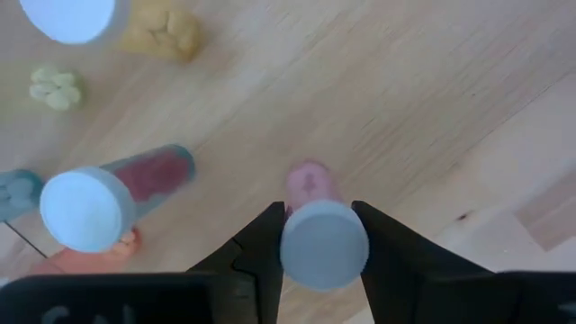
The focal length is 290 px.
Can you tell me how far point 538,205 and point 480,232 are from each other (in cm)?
3.8

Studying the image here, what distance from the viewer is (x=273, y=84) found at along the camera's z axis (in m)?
0.135

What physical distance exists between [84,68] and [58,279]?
0.454 ft

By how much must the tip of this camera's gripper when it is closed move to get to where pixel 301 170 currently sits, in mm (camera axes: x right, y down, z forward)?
(-5, -16, 28)

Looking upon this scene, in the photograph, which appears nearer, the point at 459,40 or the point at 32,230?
the point at 459,40

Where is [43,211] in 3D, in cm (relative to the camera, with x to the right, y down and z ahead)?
(-7.4, 1.4, 8.7)

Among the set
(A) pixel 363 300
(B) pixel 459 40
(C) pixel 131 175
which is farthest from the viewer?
(A) pixel 363 300

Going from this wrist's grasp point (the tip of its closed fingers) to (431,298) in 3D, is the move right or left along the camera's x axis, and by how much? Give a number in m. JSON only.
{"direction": "right", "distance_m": 0.017}

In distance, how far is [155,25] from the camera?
11.6 centimetres

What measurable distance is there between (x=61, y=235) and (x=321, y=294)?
169mm

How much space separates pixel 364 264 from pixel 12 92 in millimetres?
183

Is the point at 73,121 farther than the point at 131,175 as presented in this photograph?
Yes

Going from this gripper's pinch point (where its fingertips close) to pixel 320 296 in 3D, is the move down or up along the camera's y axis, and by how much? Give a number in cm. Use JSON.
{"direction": "down", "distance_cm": 7.6}

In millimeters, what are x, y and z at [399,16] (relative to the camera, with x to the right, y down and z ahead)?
(47, -64, 124)

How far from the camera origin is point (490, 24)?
0.122 meters

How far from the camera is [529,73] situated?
126mm

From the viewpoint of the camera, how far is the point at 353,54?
12.9 cm

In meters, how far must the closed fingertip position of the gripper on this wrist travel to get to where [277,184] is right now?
0.041

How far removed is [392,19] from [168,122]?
113mm

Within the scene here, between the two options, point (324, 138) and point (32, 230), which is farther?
point (32, 230)

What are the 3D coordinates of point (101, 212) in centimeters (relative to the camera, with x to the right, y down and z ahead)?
(-5.6, 1.4, 8.6)

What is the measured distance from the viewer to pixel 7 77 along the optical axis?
14.2cm

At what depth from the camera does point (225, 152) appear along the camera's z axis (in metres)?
0.144

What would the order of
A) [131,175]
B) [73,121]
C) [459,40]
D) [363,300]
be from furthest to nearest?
[363,300], [73,121], [459,40], [131,175]

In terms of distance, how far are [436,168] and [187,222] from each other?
5.05 inches

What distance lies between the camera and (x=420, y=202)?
0.189 metres

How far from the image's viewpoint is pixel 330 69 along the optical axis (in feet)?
0.431
